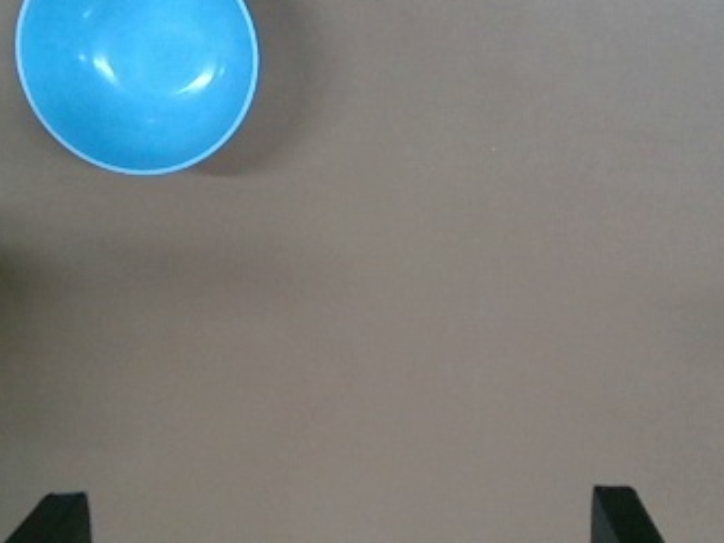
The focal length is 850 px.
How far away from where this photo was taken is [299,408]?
1.938ft

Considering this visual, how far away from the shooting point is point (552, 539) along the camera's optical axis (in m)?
0.619

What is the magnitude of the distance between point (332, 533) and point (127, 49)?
0.360 metres

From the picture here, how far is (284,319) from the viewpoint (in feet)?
1.873

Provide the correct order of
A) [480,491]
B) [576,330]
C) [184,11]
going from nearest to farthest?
[184,11]
[576,330]
[480,491]

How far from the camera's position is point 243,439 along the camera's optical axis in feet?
1.966

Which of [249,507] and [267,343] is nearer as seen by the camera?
[267,343]

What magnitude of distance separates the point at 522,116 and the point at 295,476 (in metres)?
0.292

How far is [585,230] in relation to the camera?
0.547 m

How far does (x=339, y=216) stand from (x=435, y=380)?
0.131 meters

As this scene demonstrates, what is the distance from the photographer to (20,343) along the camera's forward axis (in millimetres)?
581

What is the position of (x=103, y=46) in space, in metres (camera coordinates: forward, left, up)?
(0.503, 0.155, 0.135)

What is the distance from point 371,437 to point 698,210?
0.268 meters

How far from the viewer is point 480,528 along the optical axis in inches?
24.29

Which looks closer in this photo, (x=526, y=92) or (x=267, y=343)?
(x=526, y=92)

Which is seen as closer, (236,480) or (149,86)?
(149,86)

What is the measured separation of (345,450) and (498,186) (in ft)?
0.694

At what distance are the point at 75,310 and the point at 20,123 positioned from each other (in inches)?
5.02

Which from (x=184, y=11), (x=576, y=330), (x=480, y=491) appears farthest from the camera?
(x=480, y=491)

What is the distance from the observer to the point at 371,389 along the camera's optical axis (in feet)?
1.920

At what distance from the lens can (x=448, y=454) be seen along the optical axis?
59.9 cm

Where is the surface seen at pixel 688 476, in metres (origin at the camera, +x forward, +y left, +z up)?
(0.601, -0.230, -0.144)

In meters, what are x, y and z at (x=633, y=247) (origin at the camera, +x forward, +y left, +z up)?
(0.550, -0.179, 0.016)
